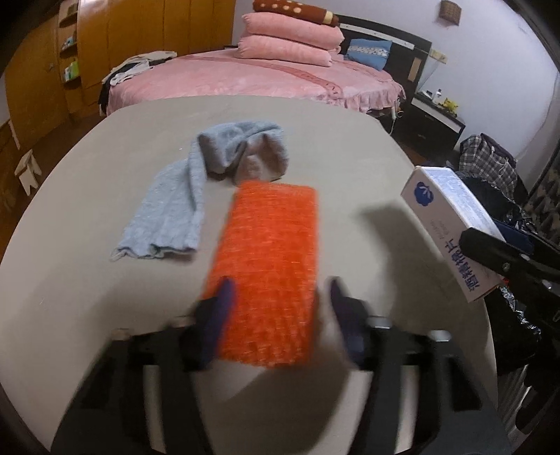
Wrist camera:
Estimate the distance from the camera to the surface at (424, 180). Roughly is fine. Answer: Estimated at 126mm.
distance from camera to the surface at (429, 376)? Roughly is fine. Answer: Roughly 44mm.
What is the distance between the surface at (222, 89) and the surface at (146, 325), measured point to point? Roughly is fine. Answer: My estimate is 636mm.
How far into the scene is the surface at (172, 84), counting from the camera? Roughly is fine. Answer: Roughly 551mm from the viewpoint.
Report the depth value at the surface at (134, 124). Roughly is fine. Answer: Maybe 263mm.
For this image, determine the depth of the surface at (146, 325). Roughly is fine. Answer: I'd say 103mm.
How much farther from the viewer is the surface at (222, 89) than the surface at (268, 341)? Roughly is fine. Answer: It's 419mm deeper.
